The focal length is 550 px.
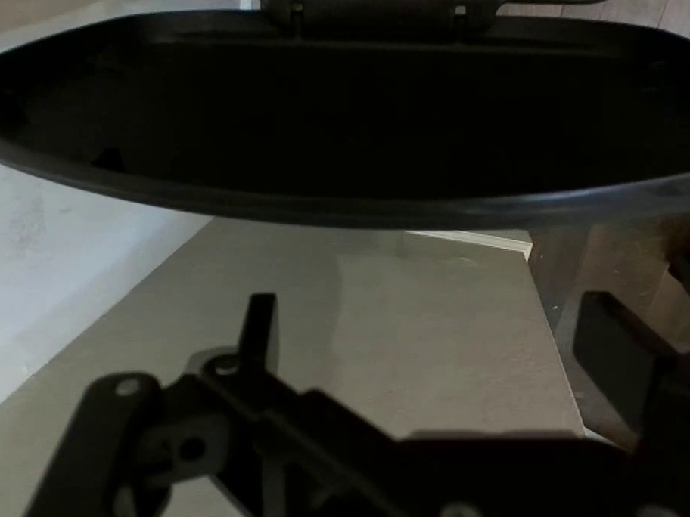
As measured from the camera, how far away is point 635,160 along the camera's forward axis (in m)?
0.260

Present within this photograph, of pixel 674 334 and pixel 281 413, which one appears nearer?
pixel 281 413

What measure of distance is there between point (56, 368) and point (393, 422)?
13.12 inches

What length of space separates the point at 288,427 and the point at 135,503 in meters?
0.026

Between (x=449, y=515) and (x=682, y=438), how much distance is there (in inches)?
1.76

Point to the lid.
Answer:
(362, 119)

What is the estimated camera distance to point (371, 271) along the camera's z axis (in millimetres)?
771

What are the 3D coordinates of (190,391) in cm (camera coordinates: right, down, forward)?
(-3.2, 2.7, 11.3)

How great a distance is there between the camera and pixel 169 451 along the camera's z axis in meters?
0.110

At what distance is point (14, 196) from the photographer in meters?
0.471

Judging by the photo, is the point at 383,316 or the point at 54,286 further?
the point at 383,316

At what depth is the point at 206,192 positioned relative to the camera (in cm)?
18.9

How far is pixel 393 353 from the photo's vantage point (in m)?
0.600

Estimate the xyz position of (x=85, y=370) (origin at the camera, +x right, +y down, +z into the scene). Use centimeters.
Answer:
(-25.6, 11.1, 53.7)

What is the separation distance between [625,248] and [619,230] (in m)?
0.040

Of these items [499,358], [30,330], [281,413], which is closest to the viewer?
[281,413]

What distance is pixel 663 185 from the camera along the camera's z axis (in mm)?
192

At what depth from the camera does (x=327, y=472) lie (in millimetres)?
81
